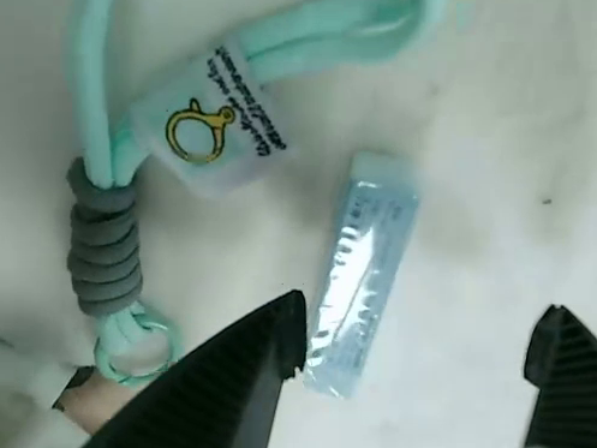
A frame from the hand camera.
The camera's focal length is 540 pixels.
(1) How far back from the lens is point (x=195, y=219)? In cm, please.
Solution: 16.7 centimeters
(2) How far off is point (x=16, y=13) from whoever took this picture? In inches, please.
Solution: 5.8 inches
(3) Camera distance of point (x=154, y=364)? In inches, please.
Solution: 7.9 inches
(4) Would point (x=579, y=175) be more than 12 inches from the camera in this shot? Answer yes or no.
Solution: No
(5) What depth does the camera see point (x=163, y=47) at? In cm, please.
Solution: 14.5 centimeters
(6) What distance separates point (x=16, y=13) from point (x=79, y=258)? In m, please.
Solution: 0.070 meters
